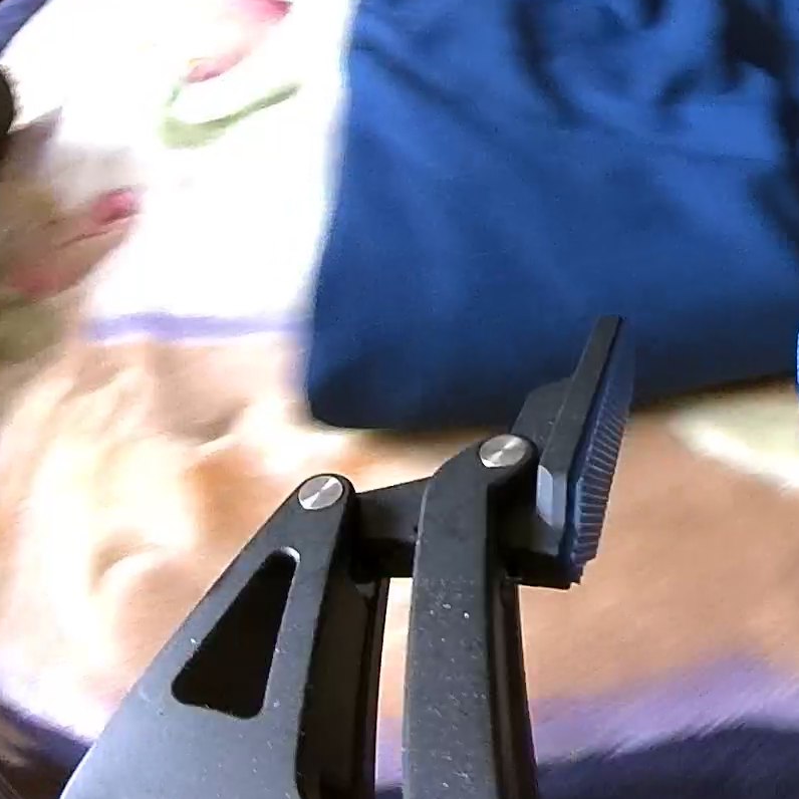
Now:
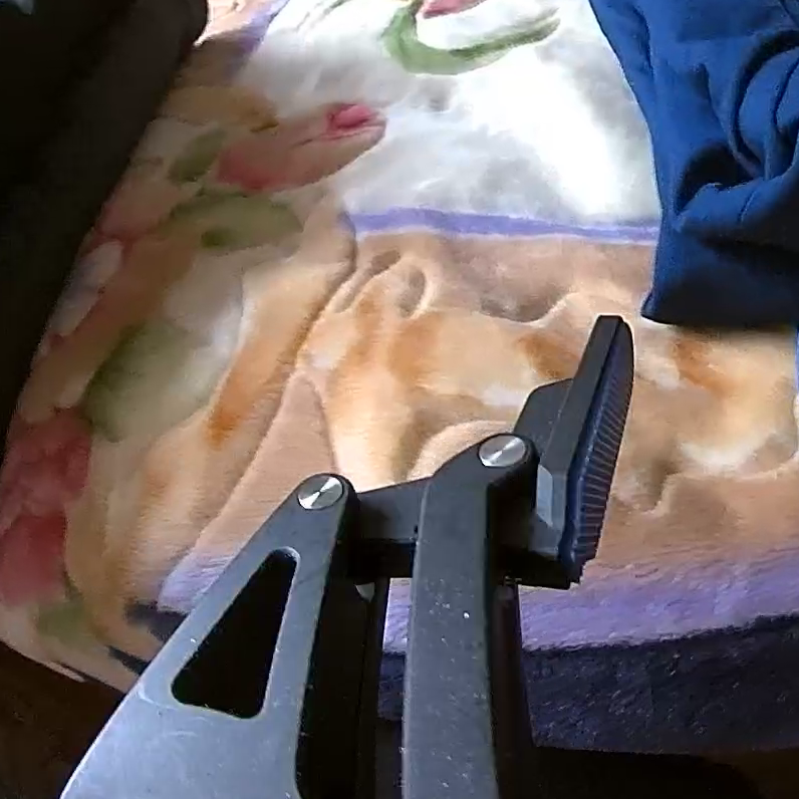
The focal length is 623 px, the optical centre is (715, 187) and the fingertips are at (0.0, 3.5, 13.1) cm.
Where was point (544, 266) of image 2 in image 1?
[234, 375]
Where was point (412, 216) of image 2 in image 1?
[140, 321]
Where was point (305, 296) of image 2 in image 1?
[45, 416]
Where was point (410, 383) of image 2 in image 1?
[103, 510]
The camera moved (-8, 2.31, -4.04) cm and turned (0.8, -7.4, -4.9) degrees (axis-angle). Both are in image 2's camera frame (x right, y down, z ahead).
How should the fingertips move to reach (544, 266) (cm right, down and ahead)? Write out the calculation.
In image 1: (234, 375)
Lens distortion: too large to triangulate
Depth by eye ~ 21.0 cm
Right of the camera = (x - centre x) * depth / focal length = (544 - 715) * 21.0 / 623 = -5.8 cm
Down from the camera = (y - centre y) * depth / focal length = (266 - 187) * 21.0 / 623 = 2.7 cm
Offset = (right, down, depth) - fingertips = (-5.8, 2.7, 21.0) - (0.0, 3.5, 13.1) = (-5.8, -0.8, 7.9) cm
Between the fingers? no
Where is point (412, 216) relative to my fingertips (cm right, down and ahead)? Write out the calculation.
In image 1: (140, 321)
Lens distortion: too large to triangulate
Depth by eye ~ 21.7 cm
Right of the camera ~ -11.5 cm
Down from the camera ~ 1.1 cm
Offset = (right, down, depth) - fingertips = (-11.5, 1.1, 21.7) - (0.0, 3.5, 13.1) = (-11.5, -2.4, 8.6) cm
Between the fingers? no
